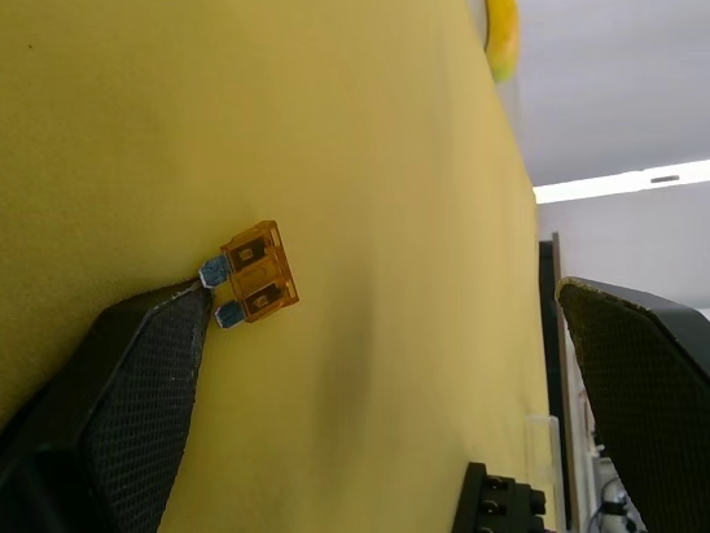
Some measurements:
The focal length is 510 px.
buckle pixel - no buckle in view
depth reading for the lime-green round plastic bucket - not in the image
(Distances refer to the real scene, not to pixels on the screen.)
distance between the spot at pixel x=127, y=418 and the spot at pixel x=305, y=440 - 6.2 cm
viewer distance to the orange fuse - 9.8 cm
